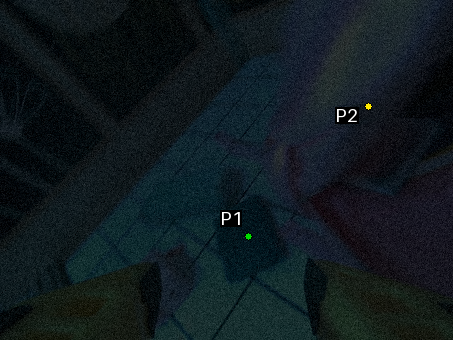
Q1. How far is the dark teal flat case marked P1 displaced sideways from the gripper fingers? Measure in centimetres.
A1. right: 2.6

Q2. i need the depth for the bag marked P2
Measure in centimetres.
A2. 19.1

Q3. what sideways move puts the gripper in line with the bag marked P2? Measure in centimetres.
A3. right: 9.5

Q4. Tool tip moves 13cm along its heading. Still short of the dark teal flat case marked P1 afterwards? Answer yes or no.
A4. yes

